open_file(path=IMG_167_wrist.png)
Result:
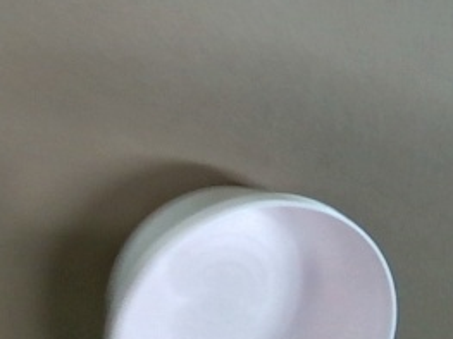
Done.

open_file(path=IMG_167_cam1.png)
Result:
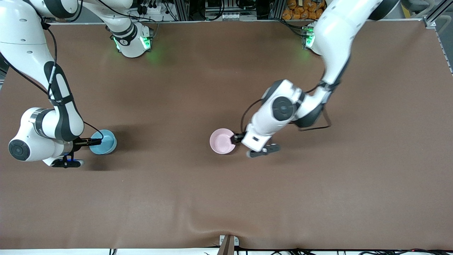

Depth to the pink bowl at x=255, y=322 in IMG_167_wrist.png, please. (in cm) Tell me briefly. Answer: About 29.7 centimeters.
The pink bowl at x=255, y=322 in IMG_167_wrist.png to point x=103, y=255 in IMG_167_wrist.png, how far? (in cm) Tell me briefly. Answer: Estimated: 7.2 centimeters.
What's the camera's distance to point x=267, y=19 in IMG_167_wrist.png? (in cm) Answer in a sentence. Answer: It's roughly 28.6 centimeters from the lens.
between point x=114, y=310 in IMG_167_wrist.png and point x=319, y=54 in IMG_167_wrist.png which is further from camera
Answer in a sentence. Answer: Point x=319, y=54 in IMG_167_wrist.png is more distant.
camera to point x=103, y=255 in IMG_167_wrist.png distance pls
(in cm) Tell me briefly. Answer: 28.7 centimeters or so.
